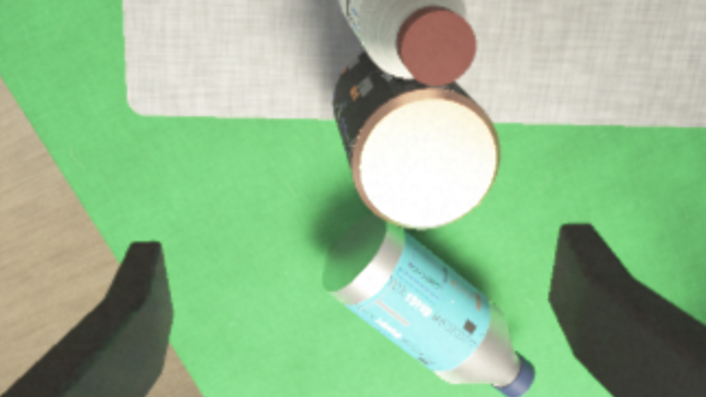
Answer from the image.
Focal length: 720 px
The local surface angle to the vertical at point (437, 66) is 90 degrees.
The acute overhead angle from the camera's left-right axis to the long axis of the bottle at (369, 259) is 43 degrees.
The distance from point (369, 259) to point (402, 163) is 10.1 cm.
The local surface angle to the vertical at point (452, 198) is 90 degrees.
